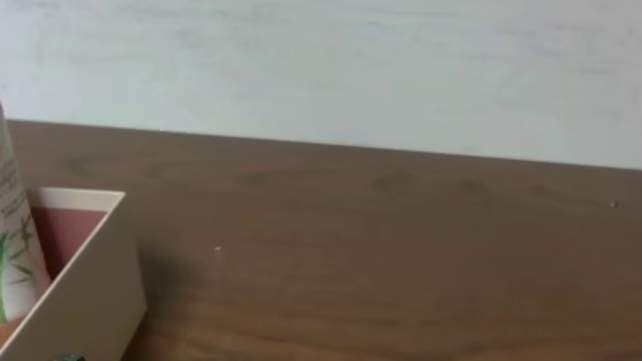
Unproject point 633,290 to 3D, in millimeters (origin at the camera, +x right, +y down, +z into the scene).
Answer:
(243, 86, 392)

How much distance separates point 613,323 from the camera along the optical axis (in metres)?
0.360

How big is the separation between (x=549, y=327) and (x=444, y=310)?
0.238 ft

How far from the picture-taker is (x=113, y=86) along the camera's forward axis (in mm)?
630

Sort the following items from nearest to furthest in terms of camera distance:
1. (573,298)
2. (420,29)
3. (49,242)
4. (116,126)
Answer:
(49,242) < (573,298) < (420,29) < (116,126)

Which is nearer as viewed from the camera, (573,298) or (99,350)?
(99,350)

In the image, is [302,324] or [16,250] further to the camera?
[302,324]

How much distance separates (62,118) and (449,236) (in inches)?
19.42

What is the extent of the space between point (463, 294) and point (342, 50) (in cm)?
30.6

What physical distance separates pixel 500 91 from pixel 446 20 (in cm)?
9.9

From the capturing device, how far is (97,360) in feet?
0.943

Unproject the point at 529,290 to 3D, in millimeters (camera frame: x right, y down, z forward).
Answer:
(160, 84, 389)

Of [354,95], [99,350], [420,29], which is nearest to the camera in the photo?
[99,350]

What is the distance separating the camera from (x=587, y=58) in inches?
21.45

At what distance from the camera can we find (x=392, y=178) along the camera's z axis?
0.555 metres

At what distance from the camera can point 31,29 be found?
61.1cm

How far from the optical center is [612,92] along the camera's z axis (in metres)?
0.557

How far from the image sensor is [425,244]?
0.446 metres

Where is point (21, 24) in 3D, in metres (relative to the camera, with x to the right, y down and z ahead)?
(-0.338, -0.175, 0.610)

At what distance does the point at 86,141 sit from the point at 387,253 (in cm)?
39.0

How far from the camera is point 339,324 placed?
354 mm

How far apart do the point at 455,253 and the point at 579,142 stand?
0.855 feet
